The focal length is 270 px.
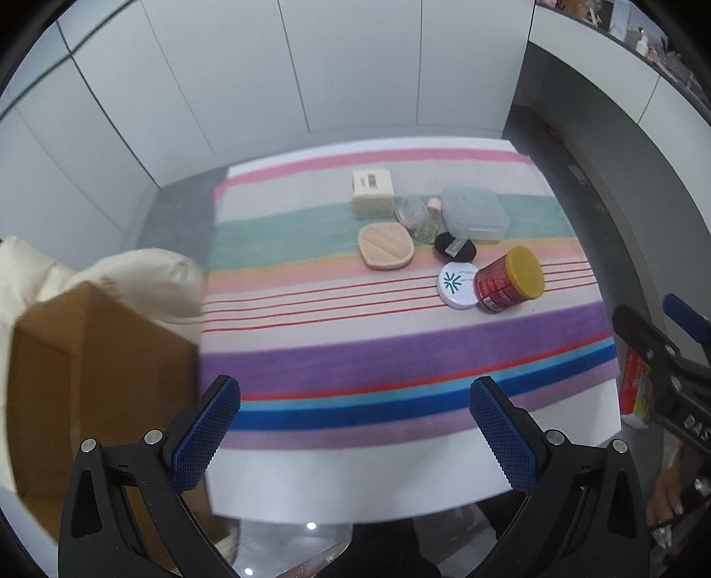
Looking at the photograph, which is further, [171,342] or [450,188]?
[450,188]

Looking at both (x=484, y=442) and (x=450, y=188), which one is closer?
(x=484, y=442)

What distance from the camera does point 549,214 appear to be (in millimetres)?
341

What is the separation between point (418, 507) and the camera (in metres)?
0.22

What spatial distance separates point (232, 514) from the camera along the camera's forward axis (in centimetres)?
22.3

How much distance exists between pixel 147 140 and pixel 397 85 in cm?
116.7

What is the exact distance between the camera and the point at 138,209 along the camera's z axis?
3.311 feet

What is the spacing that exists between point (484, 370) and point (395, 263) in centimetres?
15.7

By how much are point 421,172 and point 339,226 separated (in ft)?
0.54

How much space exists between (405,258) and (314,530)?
749 millimetres

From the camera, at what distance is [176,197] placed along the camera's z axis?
109.7cm

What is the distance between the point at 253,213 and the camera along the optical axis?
0.37 metres

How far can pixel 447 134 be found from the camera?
1049 millimetres

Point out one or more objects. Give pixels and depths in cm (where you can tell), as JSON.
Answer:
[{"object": "cream padded cushion", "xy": [147, 280], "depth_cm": 28.8}, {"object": "brown cardboard carton", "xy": [89, 378]}]

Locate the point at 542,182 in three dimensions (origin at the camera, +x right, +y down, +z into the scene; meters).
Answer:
(0.337, -0.213, 0.369)

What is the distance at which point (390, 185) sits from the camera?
0.32m

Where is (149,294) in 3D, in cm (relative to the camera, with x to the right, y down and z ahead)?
(-28.5, -1.0, 30.4)
